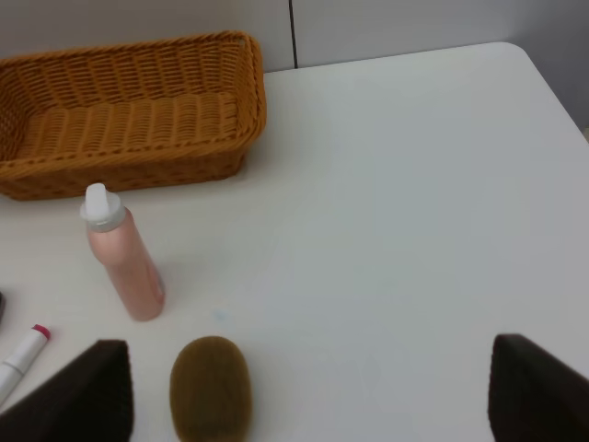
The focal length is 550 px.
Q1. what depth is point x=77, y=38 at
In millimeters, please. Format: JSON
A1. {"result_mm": 616}

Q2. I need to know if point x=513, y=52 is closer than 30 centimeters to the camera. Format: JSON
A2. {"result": false}

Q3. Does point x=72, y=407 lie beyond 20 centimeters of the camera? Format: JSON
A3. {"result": false}

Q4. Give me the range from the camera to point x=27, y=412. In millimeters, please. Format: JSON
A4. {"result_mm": 88}

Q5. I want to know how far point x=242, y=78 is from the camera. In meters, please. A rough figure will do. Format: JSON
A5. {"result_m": 0.59}

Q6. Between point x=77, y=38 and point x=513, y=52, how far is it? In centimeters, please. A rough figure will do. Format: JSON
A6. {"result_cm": 49}

